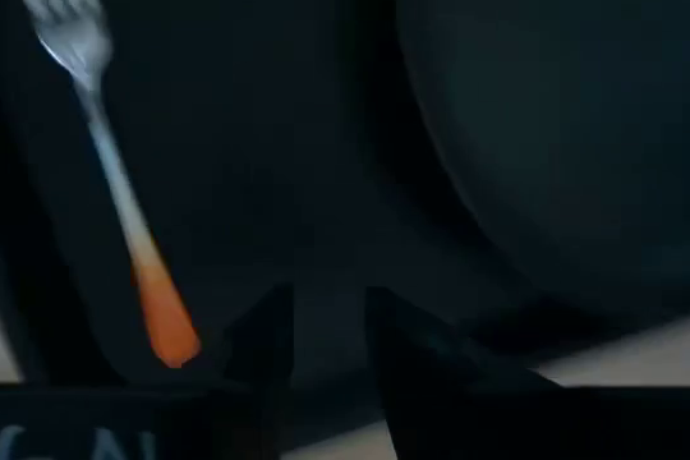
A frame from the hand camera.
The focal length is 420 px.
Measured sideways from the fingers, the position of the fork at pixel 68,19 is 9 centimetres to the left.
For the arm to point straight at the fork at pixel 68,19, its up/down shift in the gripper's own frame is 8 centimetres up.
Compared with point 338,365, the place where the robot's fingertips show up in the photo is higher.
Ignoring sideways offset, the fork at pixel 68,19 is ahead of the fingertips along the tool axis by 6 centimetres.
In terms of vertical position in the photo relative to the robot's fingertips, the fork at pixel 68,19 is further up.
